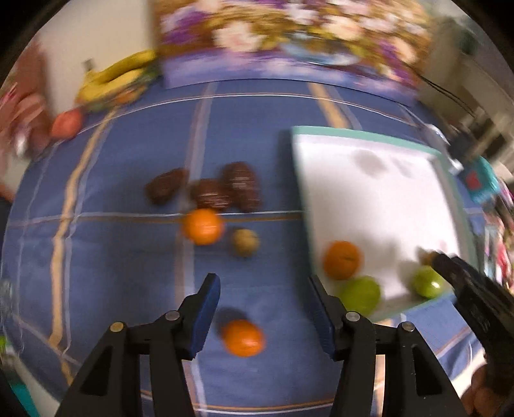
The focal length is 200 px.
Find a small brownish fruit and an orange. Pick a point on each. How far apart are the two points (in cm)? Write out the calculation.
Small brownish fruit: pixel (245, 242), depth ≈ 18.2 cm
Orange: pixel (244, 338), depth ≈ 14.2 cm
Difference in the image plane ≈ 7.7 cm
Depth difference = 18.2 − 14.2 = 4.0 cm
Straight-line distance = √(difference in the image plane² + depth difference²) = √(7.7² + 4.0²) = 8.7 cm
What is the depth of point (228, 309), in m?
0.175
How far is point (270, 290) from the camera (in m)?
0.183
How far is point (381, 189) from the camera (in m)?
0.225
